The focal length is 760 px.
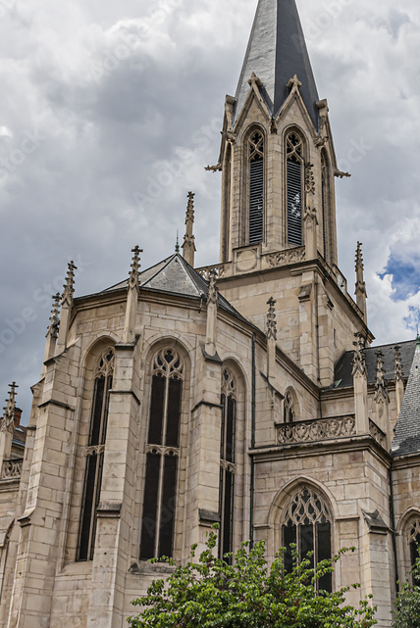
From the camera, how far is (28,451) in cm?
2417

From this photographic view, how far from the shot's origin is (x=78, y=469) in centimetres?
2270

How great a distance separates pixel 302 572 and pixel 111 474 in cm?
747

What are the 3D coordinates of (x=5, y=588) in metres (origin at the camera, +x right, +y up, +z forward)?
(-6.67, -8.96, 24.53)

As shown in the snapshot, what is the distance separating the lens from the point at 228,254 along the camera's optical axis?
1529 inches

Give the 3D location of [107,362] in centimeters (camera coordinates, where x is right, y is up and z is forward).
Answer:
(-328, -158, 2441)

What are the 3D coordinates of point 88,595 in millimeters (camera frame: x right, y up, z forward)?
(-3277, -7609, 20236)

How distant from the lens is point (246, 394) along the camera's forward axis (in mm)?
25810

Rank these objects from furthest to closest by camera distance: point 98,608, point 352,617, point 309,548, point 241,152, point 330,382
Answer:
point 241,152 > point 330,382 > point 309,548 > point 98,608 > point 352,617

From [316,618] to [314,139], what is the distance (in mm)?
31762

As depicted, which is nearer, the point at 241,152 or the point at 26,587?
the point at 26,587

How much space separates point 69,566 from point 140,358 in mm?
6488

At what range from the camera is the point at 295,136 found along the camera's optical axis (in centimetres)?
4153

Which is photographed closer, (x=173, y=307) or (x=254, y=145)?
(x=173, y=307)

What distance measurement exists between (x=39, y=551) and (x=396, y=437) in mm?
12345

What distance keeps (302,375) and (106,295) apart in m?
10.3

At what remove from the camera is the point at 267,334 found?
1101 inches

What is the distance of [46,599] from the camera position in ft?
67.4

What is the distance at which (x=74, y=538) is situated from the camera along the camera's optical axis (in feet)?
71.1

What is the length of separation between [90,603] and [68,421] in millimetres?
5789

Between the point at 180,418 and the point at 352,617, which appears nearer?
the point at 352,617

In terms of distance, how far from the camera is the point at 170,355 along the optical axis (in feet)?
79.7

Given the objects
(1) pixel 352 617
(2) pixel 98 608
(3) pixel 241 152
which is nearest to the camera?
(1) pixel 352 617
